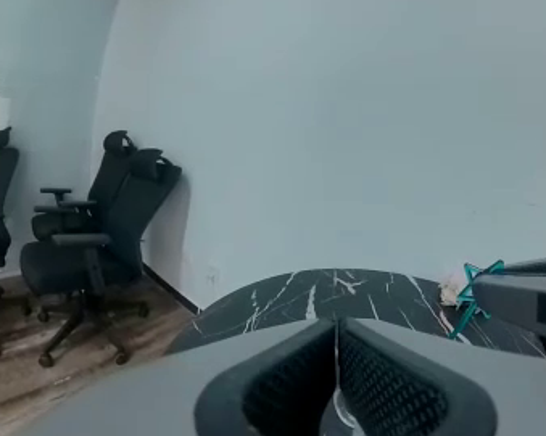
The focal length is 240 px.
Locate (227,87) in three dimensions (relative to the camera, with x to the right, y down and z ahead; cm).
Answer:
(-24.4, -63.5, 113.4)

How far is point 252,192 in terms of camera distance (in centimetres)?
110.3

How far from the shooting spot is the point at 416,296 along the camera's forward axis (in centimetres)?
56.7

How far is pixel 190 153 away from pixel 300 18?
902mm

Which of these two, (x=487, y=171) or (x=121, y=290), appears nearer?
(x=487, y=171)

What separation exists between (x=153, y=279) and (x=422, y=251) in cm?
195.6

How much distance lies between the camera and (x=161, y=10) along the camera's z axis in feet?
5.249

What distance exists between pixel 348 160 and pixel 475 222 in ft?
1.516

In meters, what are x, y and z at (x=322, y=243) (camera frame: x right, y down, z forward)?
(0.185, 0.099, 0.904)

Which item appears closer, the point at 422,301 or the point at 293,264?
the point at 422,301

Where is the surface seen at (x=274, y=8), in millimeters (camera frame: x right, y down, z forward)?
(-43, -953, 914)

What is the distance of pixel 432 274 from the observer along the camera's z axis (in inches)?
25.71

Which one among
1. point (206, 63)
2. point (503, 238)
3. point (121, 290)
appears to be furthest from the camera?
point (121, 290)

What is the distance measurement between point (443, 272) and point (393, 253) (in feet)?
0.571

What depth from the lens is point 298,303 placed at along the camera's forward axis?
534 mm

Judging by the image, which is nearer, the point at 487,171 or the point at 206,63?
the point at 487,171

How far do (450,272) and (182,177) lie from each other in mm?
1424

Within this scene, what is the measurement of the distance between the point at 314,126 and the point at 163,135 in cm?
114.0

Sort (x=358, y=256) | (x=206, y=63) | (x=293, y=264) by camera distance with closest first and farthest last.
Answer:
(x=358, y=256), (x=293, y=264), (x=206, y=63)

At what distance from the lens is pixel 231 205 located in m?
1.202

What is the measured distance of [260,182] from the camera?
1.065m

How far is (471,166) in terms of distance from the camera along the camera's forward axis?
54.0cm

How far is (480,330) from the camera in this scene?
0.411 metres
